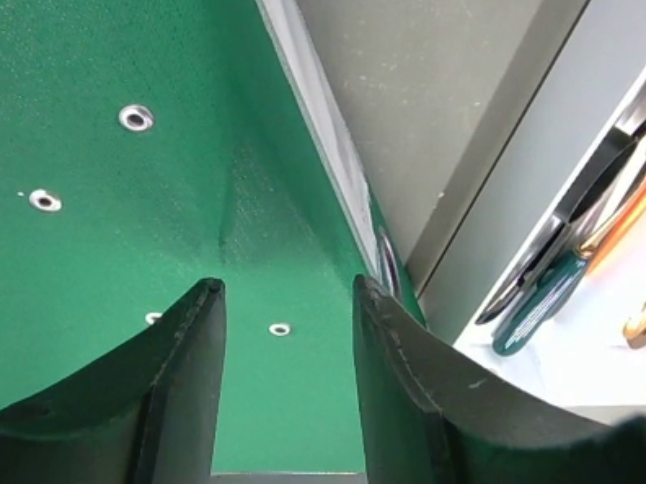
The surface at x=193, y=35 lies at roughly 10.9 cm from the camera.
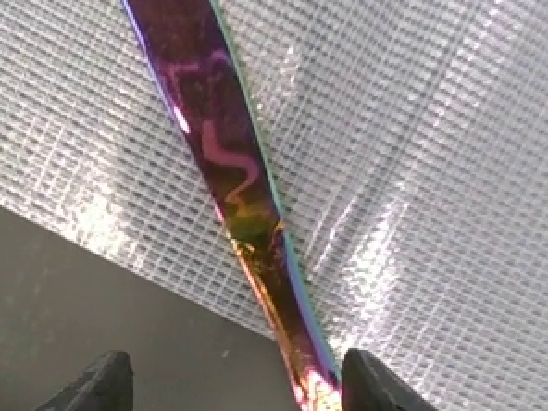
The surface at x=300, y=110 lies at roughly 17.7 cm from the camera.
